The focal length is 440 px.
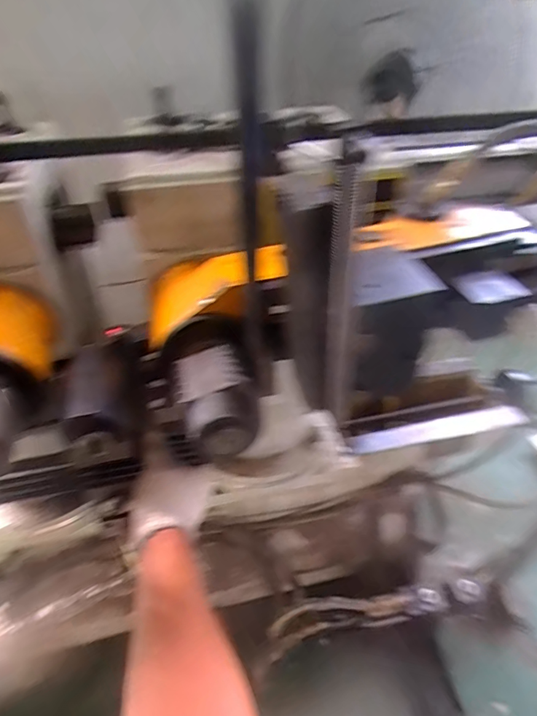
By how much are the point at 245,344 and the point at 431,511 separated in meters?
1.41

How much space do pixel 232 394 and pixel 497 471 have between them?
1.69 m

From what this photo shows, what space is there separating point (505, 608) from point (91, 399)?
1.38 meters

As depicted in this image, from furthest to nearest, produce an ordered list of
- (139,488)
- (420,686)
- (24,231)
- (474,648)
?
(474,648)
(420,686)
(24,231)
(139,488)

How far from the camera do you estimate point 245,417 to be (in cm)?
46.8

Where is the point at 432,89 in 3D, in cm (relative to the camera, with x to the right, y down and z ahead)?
(52.5, -85.8, 142.0)

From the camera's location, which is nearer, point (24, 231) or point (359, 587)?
point (24, 231)

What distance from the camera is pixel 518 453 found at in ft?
5.79

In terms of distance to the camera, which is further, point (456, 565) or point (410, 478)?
point (456, 565)

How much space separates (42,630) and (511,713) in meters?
1.28

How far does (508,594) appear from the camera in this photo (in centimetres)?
130.0

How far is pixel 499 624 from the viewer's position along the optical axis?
128.7cm

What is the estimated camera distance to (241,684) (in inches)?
12.85

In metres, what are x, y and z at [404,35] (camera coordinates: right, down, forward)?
(0.434, -1.029, 1.417)

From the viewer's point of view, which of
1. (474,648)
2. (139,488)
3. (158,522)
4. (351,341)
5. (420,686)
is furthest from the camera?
(474,648)

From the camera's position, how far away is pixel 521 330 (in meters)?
1.46

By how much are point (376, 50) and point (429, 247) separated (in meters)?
1.25

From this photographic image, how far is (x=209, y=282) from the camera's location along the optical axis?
53.5 centimetres

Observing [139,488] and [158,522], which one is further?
[139,488]

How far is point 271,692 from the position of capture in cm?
121.5

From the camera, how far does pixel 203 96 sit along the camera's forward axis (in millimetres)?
822

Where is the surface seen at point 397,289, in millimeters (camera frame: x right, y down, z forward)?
(120, -64, 416)

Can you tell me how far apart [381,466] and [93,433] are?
90.4 centimetres
